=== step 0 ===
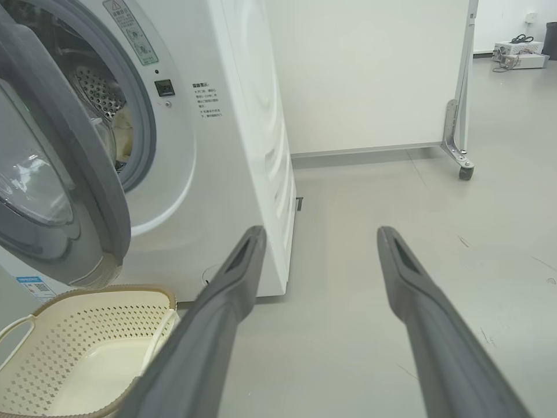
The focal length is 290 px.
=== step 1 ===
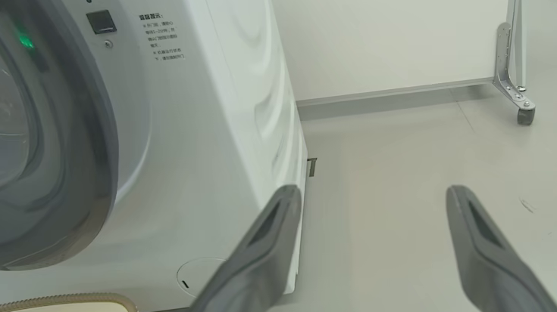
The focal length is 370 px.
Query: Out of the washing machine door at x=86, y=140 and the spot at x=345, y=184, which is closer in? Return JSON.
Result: {"estimate": "washing machine door at x=86, y=140"}
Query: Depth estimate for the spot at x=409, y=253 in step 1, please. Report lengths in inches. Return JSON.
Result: {"estimate_in": 25.0}
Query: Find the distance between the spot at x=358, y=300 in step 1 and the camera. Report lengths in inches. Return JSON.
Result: {"estimate_in": 22.8}
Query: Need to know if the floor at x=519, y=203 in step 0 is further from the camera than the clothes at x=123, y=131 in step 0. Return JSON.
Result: {"estimate": true}
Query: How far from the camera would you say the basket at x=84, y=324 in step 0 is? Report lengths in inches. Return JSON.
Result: {"estimate_in": 23.0}
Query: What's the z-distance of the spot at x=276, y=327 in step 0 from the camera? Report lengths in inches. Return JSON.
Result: {"estimate_in": 23.0}
